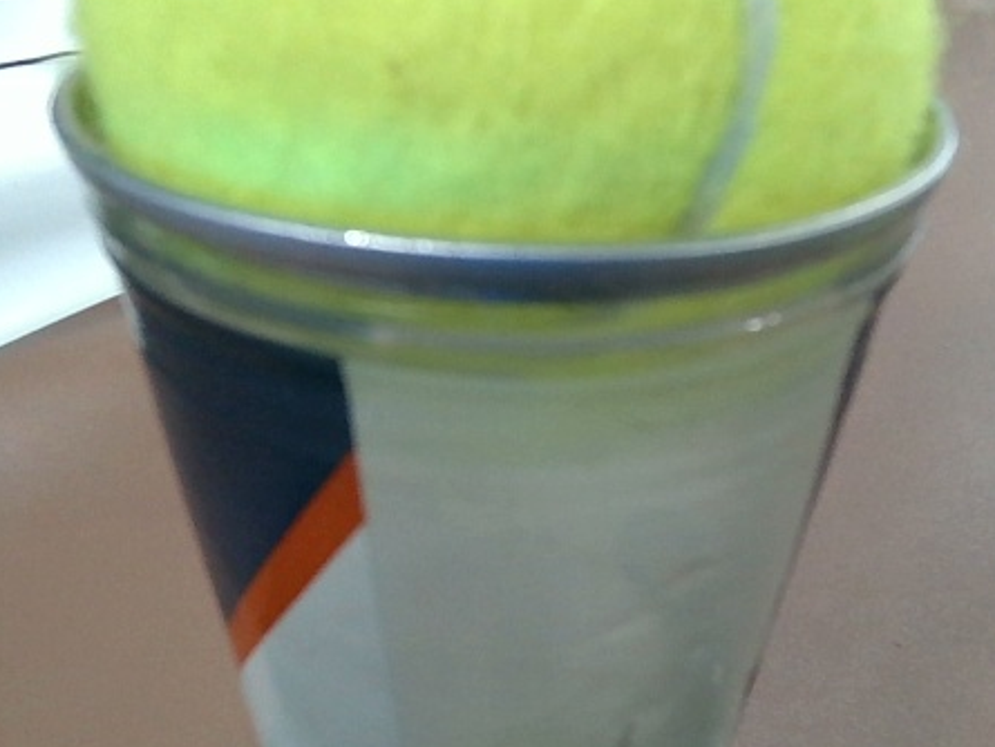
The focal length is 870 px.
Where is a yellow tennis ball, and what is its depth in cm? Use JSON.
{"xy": [457, 65], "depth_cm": 5.9}
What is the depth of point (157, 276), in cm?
6.9
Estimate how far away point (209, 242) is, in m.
0.07
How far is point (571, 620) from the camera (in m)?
0.08
